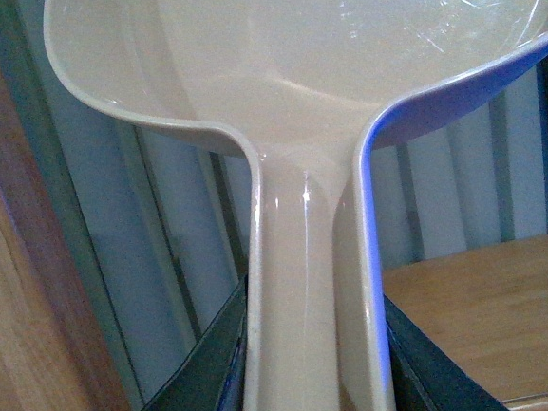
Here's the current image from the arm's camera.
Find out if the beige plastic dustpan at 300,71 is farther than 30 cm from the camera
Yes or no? No.
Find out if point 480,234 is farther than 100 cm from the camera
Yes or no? No.
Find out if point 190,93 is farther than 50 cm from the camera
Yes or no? No.
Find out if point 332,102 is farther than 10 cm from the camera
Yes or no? Yes.
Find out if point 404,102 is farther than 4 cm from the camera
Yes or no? Yes.
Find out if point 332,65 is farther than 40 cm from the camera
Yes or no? No.
